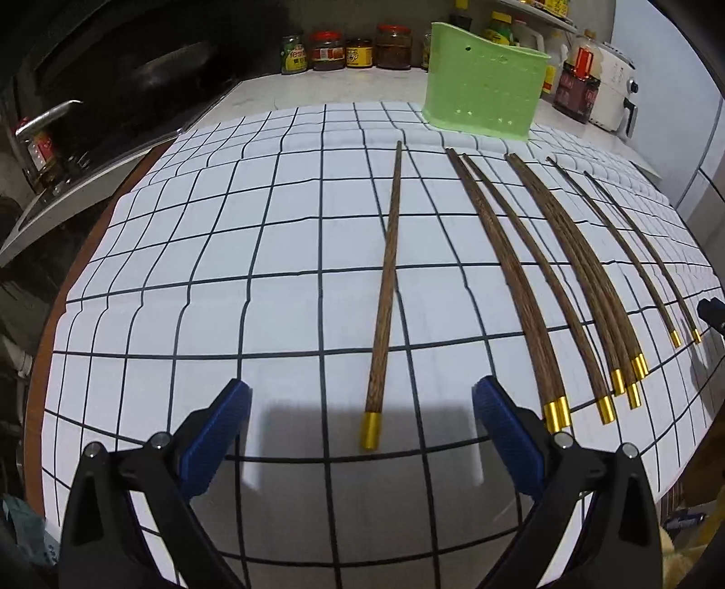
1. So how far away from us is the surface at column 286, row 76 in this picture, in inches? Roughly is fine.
20
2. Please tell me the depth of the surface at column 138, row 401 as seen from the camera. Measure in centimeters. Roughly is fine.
11
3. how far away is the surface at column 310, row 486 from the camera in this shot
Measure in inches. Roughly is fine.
4
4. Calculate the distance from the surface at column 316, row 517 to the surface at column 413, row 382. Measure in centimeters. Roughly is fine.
7
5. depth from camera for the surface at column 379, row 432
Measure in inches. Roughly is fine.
4
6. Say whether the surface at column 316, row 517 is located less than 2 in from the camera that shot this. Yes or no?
no
